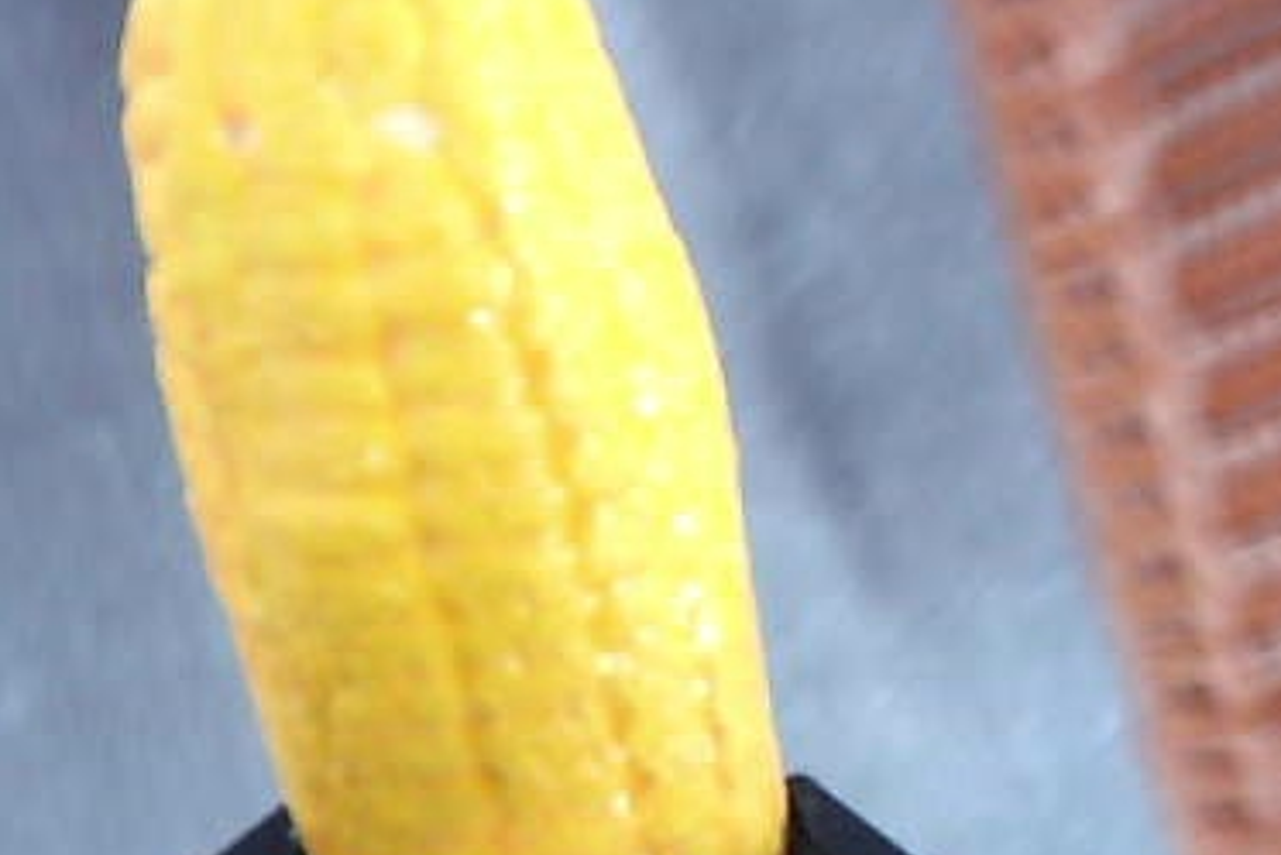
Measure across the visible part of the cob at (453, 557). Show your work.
True span ≈ 5.4 cm
Edges: (224, 607), (741, 495)
Apparent span = √((741 - 224)² + (607 - 495)²) = 529 px
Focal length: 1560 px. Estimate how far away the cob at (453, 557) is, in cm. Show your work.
Depth = focal length × true span / apparent span = 1560 × 5.4 / 529 = 15.9 cm
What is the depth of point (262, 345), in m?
0.15
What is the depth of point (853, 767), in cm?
40.9
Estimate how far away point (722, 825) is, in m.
0.16
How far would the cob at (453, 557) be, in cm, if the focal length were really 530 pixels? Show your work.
Depth = focal length × true span / apparent span = 530 × 5.4 / 529 = 5.4 cm
